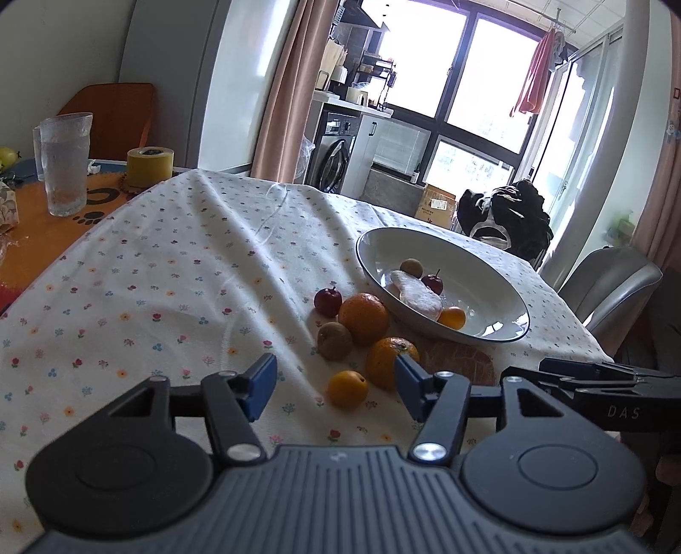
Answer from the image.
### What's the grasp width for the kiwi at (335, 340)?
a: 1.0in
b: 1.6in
a

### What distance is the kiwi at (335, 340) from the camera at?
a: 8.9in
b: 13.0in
a

